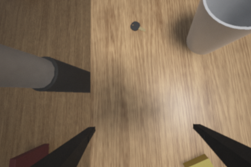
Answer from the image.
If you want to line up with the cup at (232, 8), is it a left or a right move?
I'd say right.
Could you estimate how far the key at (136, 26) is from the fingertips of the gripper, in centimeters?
23.4 cm from the fingertips.
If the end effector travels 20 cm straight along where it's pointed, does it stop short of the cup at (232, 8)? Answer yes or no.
no
